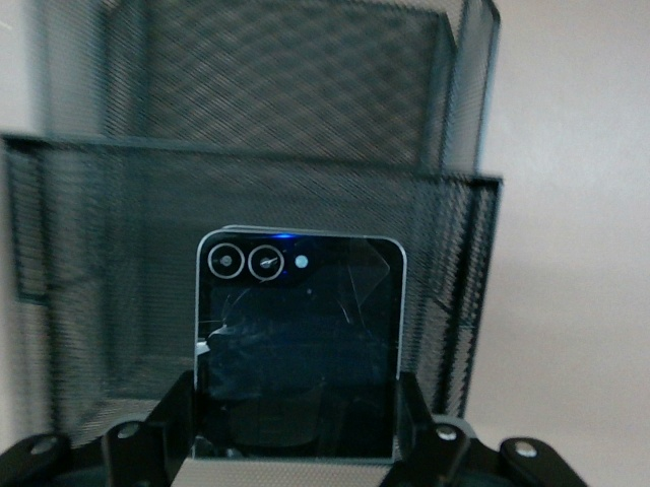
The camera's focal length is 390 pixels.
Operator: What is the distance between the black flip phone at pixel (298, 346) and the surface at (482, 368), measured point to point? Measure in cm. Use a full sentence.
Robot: From the black flip phone at pixel (298, 346) to the surface at (482, 368) it is 30.2 centimetres.
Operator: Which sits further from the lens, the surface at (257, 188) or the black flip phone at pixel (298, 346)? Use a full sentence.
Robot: Of the pair the black flip phone at pixel (298, 346) and the surface at (257, 188), the one farther out is the surface at (257, 188).
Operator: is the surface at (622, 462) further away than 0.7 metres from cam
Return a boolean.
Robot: false
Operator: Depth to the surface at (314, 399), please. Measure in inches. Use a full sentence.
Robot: The surface at (314, 399) appears at a camera distance of 5.9 inches.
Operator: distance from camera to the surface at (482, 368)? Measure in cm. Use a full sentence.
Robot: From where the picture was taken, the surface at (482, 368) is about 38.5 centimetres away.
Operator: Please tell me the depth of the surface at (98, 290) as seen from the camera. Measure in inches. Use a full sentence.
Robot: From the viewpoint of this photo, the surface at (98, 290) is 10.8 inches away.
